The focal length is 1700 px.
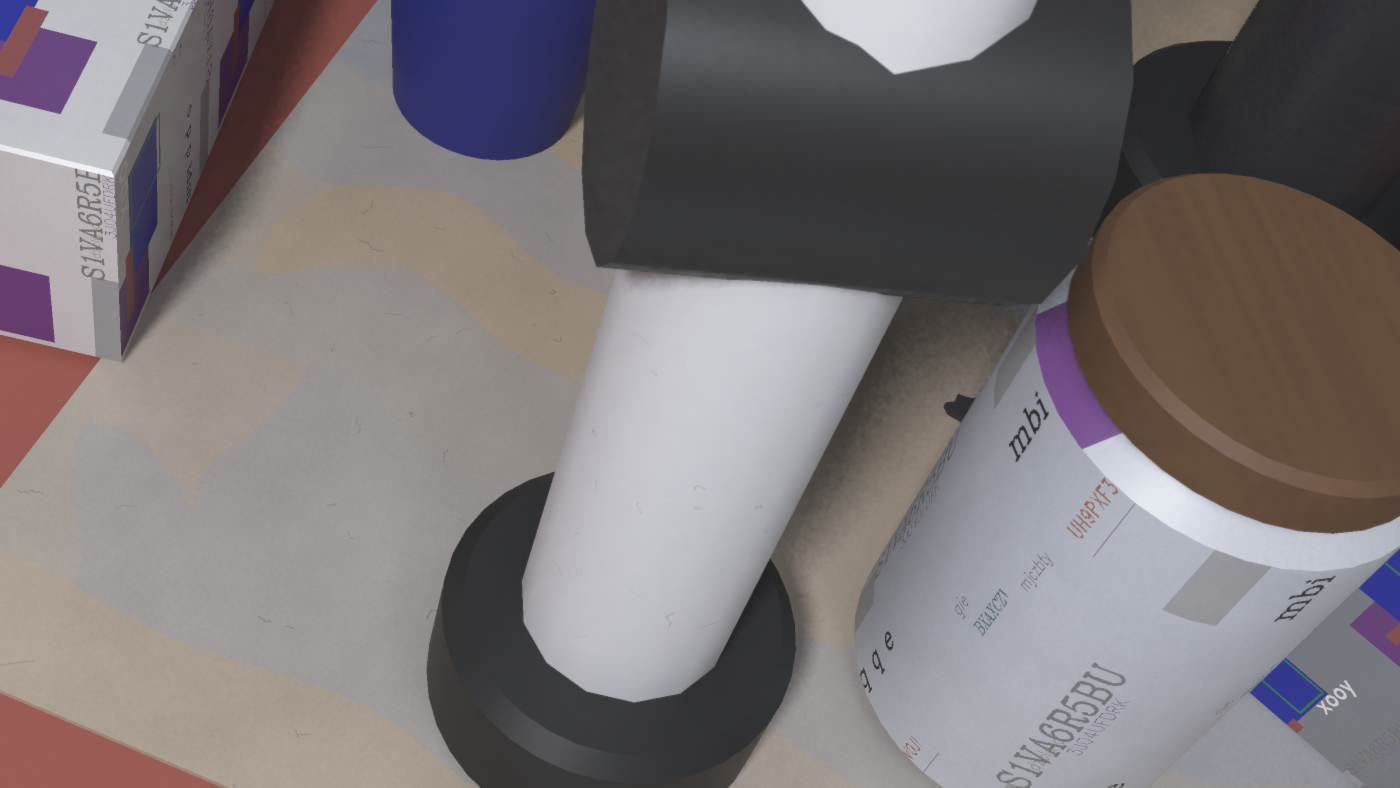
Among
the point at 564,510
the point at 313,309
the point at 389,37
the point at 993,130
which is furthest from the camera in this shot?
the point at 389,37

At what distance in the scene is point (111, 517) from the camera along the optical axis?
0.37 m

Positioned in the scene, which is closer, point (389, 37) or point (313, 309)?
point (313, 309)

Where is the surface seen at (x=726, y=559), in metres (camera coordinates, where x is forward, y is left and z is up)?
(0.299, -0.005, -0.029)

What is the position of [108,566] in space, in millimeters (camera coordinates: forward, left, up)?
(366, 127, -37)

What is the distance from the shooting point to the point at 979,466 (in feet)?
1.09

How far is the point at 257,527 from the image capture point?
38.1cm

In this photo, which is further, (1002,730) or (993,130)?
(1002,730)

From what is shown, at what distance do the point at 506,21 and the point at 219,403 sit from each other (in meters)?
0.12

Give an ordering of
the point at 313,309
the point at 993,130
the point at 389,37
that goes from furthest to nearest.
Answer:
the point at 389,37 → the point at 313,309 → the point at 993,130

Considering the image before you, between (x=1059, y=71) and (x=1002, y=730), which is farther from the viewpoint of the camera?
(x=1002, y=730)

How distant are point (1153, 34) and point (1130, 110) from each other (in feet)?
0.32

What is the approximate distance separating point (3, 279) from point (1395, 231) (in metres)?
0.37

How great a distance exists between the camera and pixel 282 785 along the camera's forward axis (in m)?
0.35

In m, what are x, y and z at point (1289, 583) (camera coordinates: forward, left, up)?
(0.297, -0.103, -0.033)

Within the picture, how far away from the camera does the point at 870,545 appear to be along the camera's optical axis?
0.42 metres

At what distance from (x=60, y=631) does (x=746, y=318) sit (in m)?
0.19

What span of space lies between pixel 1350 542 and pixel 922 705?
10.4 centimetres

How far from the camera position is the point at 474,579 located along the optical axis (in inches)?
13.61

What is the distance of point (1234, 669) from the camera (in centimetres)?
32.3

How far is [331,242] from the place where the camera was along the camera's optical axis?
0.44 m

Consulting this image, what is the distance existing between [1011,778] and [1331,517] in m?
0.10

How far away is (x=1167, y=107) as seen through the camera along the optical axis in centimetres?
49.7
